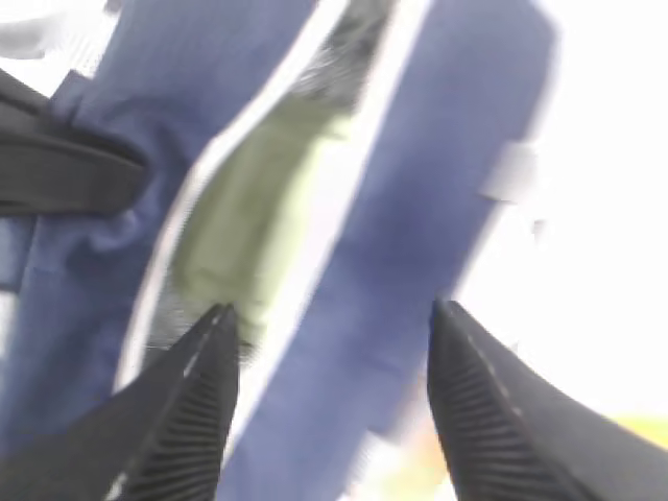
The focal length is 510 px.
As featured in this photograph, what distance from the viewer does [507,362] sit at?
90 mm

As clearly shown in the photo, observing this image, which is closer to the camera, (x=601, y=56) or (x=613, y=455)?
(x=613, y=455)

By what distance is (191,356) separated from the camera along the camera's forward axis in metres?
0.092

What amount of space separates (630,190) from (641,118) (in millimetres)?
33

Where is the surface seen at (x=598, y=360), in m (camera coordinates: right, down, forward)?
(0.125, 0.062, 0.246)

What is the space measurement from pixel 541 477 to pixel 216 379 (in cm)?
6.1

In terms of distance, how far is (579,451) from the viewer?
6.5 centimetres

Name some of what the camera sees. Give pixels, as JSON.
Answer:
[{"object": "bag wall", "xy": [449, 157]}, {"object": "lunch box", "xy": [251, 219]}]

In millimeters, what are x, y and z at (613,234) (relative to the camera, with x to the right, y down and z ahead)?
(129, 1, 240)

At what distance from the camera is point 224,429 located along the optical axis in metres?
0.107

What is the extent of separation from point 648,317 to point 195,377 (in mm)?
224

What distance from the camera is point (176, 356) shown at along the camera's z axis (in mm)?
93

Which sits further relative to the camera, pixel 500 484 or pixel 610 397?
pixel 610 397

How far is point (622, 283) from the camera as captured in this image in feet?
0.789

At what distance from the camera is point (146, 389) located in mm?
82

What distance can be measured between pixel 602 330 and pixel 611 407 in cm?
3.7

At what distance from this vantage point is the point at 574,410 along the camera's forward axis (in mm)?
76
